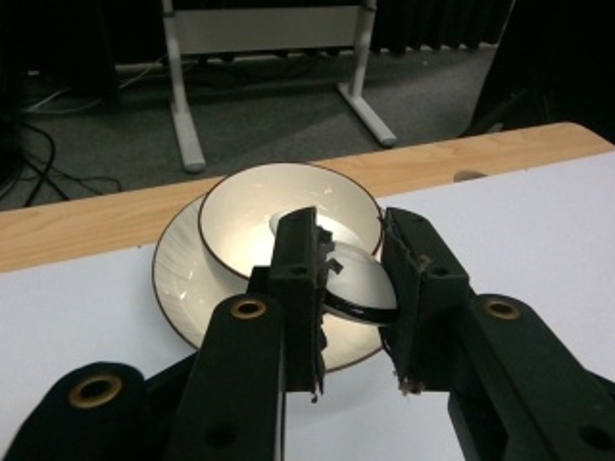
farther of the spot at (77, 97) and the spot at (464, 206): The spot at (77, 97).
the spot at (189, 133) distance to camera: 60 inches.
viewer distance to the spot at (10, 260): 13 inches.
closer: the spot at (45, 244) or the spot at (337, 352): The spot at (337, 352).
the spot at (168, 400) observed depth: 3 inches.
straight-line distance the spot at (10, 260) to the spot at (168, 400): 13 inches.
